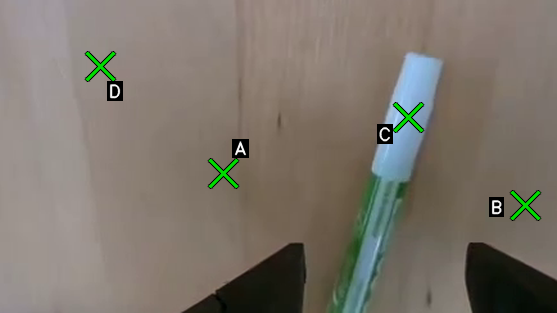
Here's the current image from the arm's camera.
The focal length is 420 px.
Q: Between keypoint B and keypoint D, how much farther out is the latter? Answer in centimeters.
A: 2.1
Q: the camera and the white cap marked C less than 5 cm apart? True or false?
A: False.
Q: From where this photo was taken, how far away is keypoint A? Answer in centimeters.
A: 11.6
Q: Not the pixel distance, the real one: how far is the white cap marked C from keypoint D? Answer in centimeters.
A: 8.2
